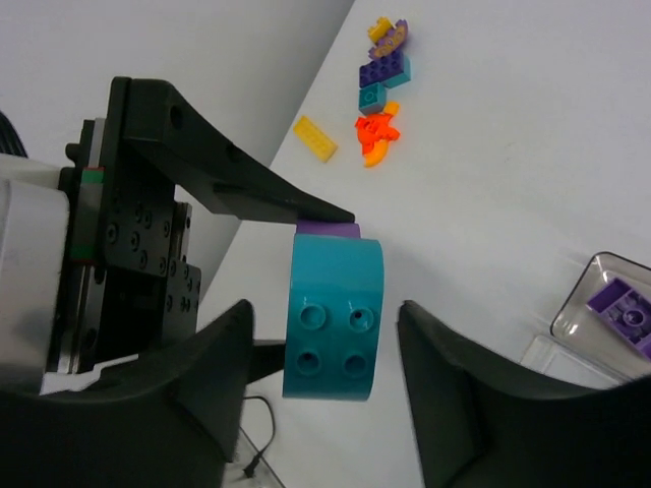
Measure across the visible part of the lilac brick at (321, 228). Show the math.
True size ~ 3.1 cm
Opposite edges: (296, 227), (359, 230)
Size in pixels = sqrt((359 - 296)**2 + (230 - 227)**2) = 63 px
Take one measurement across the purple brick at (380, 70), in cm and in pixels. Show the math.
True size ~ 6.5 cm
Opposite edges: (359, 80), (404, 59)
Size in pixels = sqrt((404 - 359)**2 + (80 - 59)**2) = 50 px
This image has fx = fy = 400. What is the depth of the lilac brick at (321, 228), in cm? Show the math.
Depth = focal length * true size / size in pixels = 400 * 3.1 / 63 = 19.7 cm
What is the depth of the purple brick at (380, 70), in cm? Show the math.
Depth = focal length * true size / size in pixels = 400 * 6.5 / 50 = 52.0 cm
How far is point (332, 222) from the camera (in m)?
0.202
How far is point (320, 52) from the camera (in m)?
0.700
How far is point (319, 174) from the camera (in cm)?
58.3
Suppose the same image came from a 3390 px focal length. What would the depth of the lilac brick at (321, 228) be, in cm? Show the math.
Depth = focal length * true size / size in pixels = 3390 * 3.1 / 63 = 166.8 cm
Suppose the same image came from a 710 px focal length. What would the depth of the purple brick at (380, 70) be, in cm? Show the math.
Depth = focal length * true size / size in pixels = 710 * 6.5 / 50 = 92.3 cm
